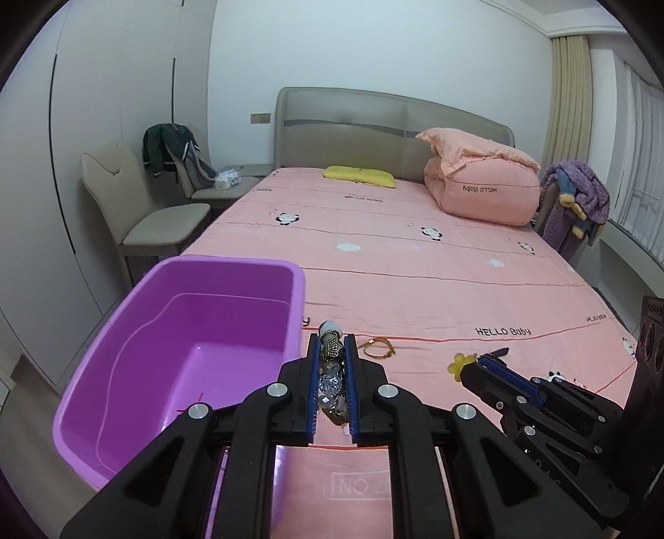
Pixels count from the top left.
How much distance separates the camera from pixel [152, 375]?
Around 30.1 cm.
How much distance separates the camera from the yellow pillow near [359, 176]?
Around 156.5 cm.
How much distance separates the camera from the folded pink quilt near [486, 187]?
Around 105.1 cm.
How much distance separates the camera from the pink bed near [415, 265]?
Around 77.3 cm.
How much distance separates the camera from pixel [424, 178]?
Around 164.2 cm.
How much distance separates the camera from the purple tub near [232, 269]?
Around 37.4 cm.
